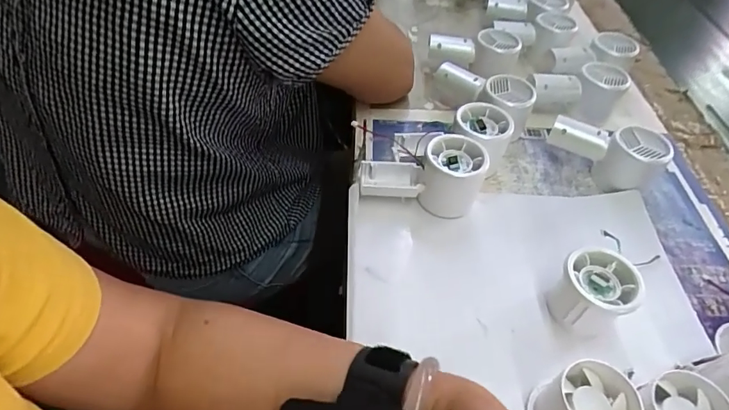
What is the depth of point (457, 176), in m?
0.41
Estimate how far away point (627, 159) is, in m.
0.45
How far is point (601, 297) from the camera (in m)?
0.34
